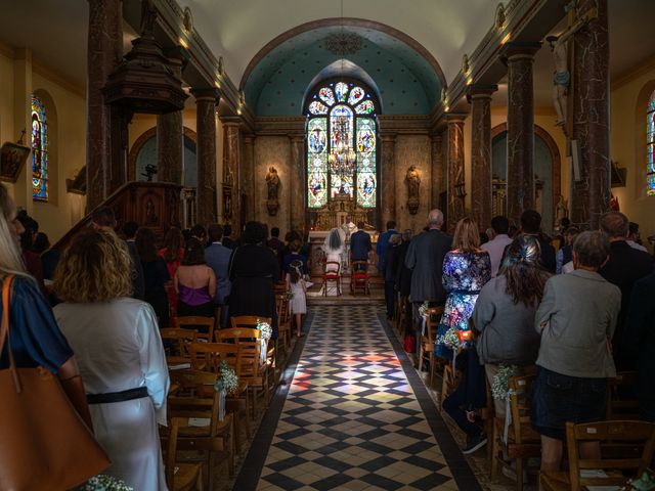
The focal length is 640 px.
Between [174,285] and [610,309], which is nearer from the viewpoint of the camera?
[610,309]

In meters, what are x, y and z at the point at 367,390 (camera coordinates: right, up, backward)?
(0.48, -1.72, -7.57)

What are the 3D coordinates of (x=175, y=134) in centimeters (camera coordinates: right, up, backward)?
(-319, 233, -1341)

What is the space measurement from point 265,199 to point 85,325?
22.3m

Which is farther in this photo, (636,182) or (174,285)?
(636,182)

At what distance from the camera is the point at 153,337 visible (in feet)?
9.86

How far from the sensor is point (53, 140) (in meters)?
17.1

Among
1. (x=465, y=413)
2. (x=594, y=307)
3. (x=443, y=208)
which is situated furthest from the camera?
(x=443, y=208)

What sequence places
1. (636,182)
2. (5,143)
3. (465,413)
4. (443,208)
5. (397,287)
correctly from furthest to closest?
1. (443,208)
2. (636,182)
3. (5,143)
4. (397,287)
5. (465,413)

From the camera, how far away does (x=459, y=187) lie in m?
20.4

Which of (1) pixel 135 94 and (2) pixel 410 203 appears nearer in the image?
(1) pixel 135 94

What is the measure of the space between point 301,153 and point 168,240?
1808 centimetres

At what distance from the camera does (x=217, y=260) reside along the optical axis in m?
7.62

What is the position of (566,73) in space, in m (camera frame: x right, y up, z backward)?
(3.39, 2.45, -9.05)

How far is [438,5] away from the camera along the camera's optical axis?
17672mm

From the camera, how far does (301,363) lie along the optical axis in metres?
9.03

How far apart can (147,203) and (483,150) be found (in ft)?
32.7

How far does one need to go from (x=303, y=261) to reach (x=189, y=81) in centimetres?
685

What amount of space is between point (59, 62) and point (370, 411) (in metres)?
13.4

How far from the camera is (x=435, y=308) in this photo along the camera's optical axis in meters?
7.24

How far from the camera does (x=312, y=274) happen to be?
64.7 ft

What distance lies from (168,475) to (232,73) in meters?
18.1

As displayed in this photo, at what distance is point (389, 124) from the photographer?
24.8 metres
